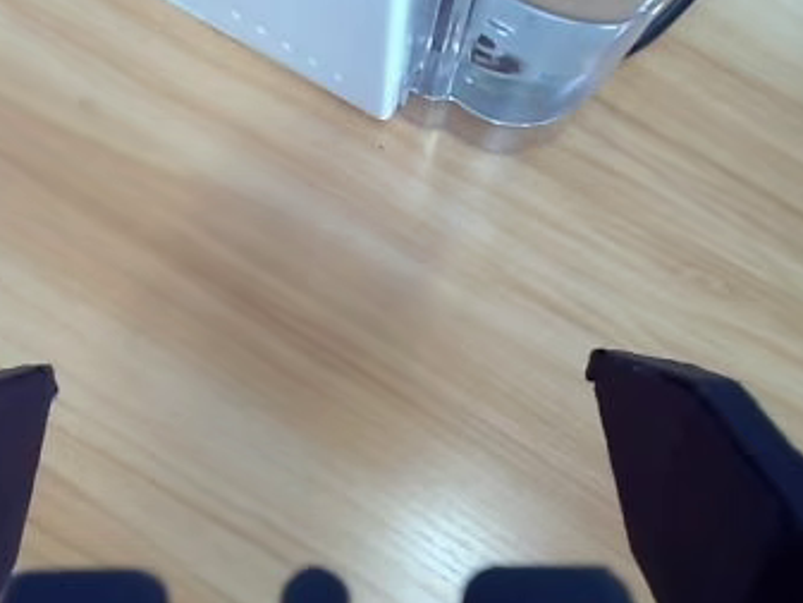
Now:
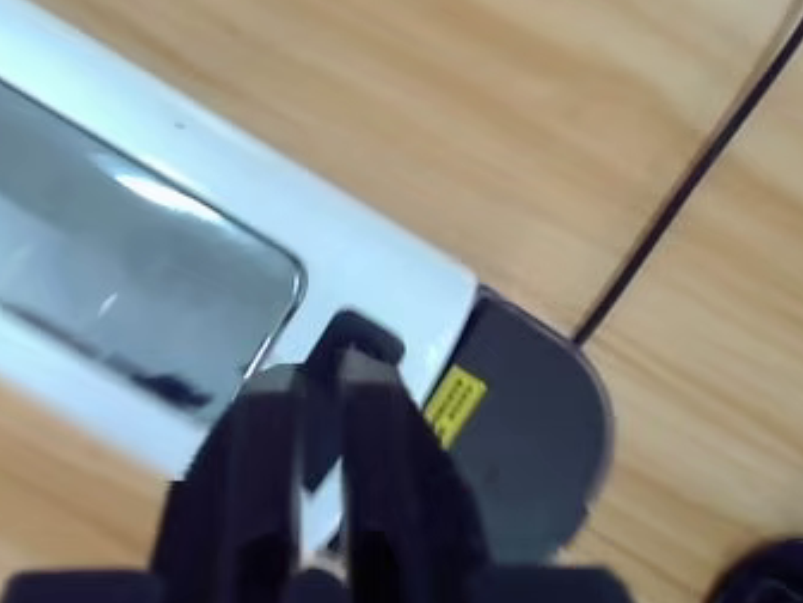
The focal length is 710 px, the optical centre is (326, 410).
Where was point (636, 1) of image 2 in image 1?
out of view
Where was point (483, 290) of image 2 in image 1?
out of view
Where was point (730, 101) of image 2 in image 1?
out of view
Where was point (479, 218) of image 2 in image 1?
out of view
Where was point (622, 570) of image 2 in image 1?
out of view
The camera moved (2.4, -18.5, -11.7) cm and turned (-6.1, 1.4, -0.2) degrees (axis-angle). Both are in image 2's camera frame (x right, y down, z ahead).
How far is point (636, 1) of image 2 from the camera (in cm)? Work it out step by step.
Match in image 1: out of view, so can't triangulate
Depth by eye ≈ 36.8 cm
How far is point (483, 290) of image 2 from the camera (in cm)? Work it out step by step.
Match in image 1: out of view, so can't triangulate
Depth by eye ≈ 22.4 cm
